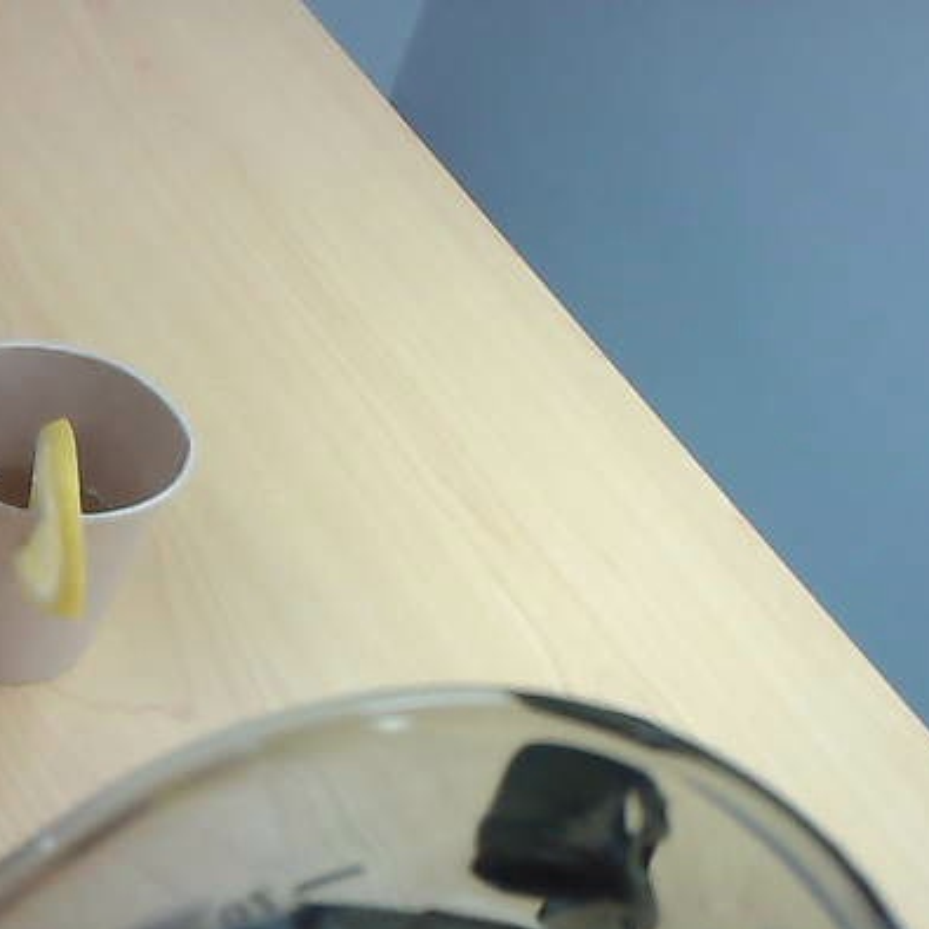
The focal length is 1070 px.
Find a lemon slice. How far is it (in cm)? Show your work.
Position in the image: (50, 563)
Edges: (50, 422), (50, 610)
Size in the image = 610 - 422 = 188 px
Physical size ≈ 5.0 cm
Depth = focal length × physical size / size in the image = 1070 × 5.0 / 188 = 28.5 cm
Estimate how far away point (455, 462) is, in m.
0.554
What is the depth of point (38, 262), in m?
0.499
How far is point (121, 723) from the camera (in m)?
0.366
